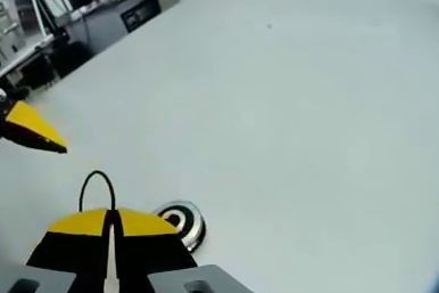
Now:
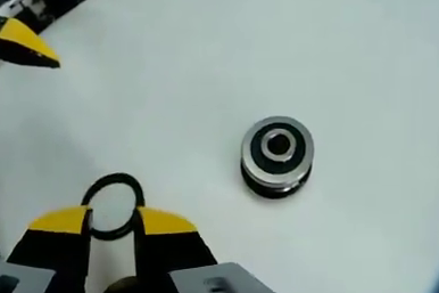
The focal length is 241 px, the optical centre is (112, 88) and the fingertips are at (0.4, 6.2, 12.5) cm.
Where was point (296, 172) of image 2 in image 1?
[191, 234]
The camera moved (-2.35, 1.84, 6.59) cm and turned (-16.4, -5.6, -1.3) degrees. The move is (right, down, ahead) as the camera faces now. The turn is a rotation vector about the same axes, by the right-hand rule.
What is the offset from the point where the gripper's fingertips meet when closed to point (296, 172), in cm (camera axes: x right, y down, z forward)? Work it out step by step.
Match in image 1: (191, 234)
Lens distortion: too large to triangulate
Depth by eye: about 8.5 cm
Right of the camera: about 8.8 cm
Down from the camera: about 4.0 cm
From the fingertips = (right, down, depth) - fingertips = (8.8, 4.0, 8.5) - (0.4, 6.2, 12.5) = (8.4, -2.2, -4.0) cm
Between the fingers? no
